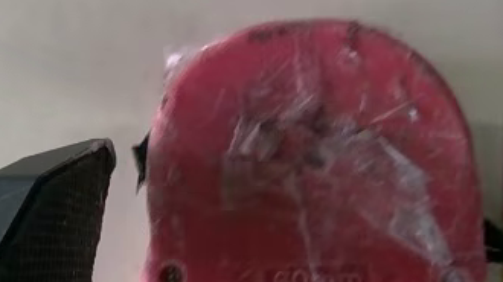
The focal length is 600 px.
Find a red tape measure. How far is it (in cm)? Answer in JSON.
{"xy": [308, 180], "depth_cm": 9.6}
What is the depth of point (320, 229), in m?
0.094
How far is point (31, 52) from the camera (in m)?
0.127
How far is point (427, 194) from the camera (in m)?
0.096
